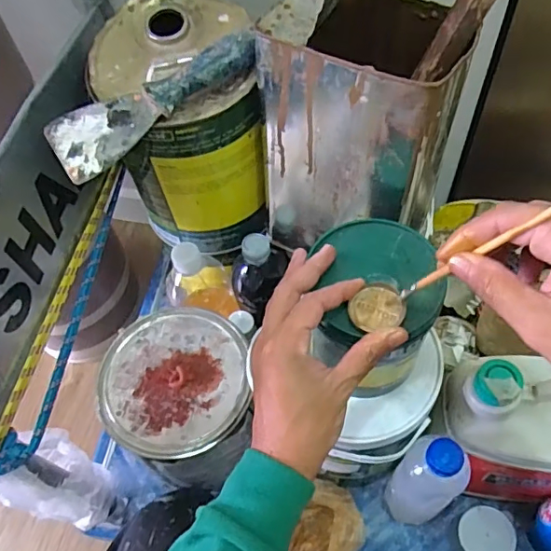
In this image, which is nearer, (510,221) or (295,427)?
(510,221)

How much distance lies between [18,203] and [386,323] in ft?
1.02

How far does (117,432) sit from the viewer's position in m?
0.50

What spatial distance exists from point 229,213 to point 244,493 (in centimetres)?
32.8

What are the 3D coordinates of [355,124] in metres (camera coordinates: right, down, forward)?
(0.062, -0.116, 0.406)

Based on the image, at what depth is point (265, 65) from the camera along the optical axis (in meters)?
0.43

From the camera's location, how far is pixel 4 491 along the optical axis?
43.8 cm

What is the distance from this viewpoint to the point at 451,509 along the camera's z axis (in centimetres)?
62.1

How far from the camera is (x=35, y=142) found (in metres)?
0.46

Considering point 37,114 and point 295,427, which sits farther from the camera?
point 37,114

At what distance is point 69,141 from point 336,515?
0.49m

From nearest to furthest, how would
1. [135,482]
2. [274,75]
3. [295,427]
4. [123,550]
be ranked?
[295,427], [274,75], [123,550], [135,482]

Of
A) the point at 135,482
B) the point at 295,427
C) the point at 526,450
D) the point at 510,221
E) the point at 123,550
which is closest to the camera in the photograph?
the point at 510,221

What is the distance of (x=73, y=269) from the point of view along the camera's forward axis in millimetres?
499

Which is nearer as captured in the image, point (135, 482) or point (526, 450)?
point (526, 450)

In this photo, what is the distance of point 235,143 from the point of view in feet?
1.62

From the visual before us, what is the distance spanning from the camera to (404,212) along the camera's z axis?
0.46m

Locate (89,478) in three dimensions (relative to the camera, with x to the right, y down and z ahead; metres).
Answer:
(-0.184, 0.201, 0.514)

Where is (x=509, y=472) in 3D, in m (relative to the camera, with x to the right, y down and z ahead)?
(0.235, 0.198, 0.518)

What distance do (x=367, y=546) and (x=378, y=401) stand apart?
0.23 meters

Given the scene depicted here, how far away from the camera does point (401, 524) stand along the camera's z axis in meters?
0.61

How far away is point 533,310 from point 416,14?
283mm

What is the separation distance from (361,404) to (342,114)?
26.0 cm
